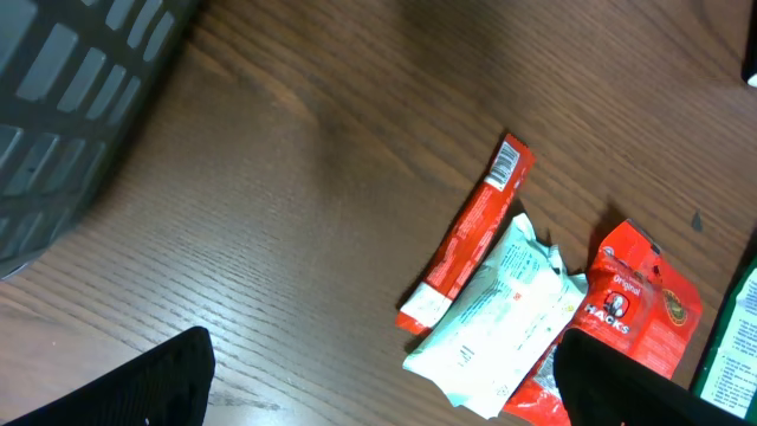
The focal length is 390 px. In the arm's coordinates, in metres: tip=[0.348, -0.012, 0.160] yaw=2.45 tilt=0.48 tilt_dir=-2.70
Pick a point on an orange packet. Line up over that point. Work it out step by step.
Orange packet: pixel (640, 311)
Spot straight below the gripper: (325, 258)
Offset right in the image ≈ 0.219 m
Offset up in the image ≈ -0.038 m
Image right, in the arm's axes = (cos(yaw), sin(yaw)) = (cos(2.45), sin(2.45)) = (-0.770, 0.638)
Image up, in the arm's axes = (-sin(yaw), cos(yaw)) = (-0.638, -0.770)
Move = offset right × image right + offset up × image up = 0.219 × (-0.770, 0.638) + (-0.038) × (-0.638, -0.770) = (-0.144, 0.169) m
Goal = tip + move = (0.348, -0.012) + (-0.144, 0.169) = (0.204, 0.157) m
Length of the move = √((-0.144)² + 0.169²) = 0.222 m
Lined up to begin with (within 0.02 m)? 0.222 ≥ 0.02, so no
